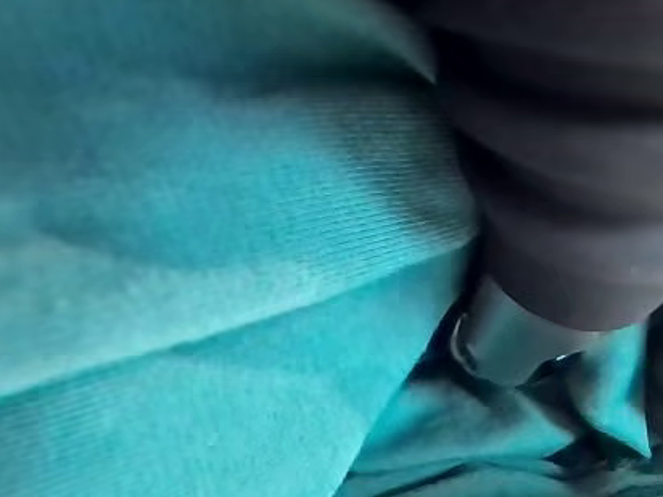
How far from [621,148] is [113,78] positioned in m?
0.077

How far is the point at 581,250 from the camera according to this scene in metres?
0.069

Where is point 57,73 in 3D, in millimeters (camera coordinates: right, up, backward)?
(-43, 28, -80)

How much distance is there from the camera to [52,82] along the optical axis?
0.263 ft

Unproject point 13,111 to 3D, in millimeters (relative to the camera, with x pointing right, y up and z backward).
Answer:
(-50, 21, -79)

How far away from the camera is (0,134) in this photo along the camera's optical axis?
0.259 feet

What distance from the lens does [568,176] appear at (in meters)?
0.065

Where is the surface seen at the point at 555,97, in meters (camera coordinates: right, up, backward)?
(0.030, 0.020, -0.062)

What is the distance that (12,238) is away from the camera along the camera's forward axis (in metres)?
0.081

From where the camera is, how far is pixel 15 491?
0.084 m

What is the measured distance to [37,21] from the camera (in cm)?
7.6

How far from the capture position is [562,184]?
6.8cm

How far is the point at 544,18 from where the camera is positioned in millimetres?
60

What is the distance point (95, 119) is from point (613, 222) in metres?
0.082
